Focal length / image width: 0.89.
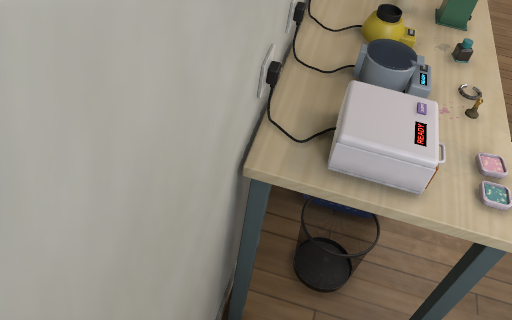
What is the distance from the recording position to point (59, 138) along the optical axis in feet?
0.808

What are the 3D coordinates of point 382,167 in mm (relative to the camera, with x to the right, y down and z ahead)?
(252, 15, 915)

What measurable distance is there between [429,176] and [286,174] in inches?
11.03

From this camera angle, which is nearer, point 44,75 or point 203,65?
point 44,75

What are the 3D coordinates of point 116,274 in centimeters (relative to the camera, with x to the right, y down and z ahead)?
(-12.1, 9.9, 39.9)

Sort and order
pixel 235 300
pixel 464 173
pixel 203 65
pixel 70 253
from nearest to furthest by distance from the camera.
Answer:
1. pixel 70 253
2. pixel 203 65
3. pixel 464 173
4. pixel 235 300

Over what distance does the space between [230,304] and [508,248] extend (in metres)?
0.821

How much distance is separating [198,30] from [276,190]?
4.965 ft

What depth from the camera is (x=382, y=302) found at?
163.0 centimetres

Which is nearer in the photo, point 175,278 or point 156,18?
point 156,18

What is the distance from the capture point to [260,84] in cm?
92.6

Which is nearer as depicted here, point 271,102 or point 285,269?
point 271,102

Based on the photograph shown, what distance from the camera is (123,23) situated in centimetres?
28.2

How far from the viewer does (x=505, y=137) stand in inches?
43.38

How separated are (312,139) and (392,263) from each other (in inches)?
36.84

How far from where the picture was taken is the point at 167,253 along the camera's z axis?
564 mm

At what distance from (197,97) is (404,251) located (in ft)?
4.926

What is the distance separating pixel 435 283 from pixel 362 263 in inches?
10.87

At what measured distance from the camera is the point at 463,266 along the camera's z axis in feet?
3.331

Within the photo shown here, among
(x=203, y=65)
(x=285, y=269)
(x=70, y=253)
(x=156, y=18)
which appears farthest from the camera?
(x=285, y=269)

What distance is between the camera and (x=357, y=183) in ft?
3.100

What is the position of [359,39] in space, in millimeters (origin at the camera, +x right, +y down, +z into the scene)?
(299, -348, 1326)

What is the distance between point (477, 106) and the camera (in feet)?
3.676
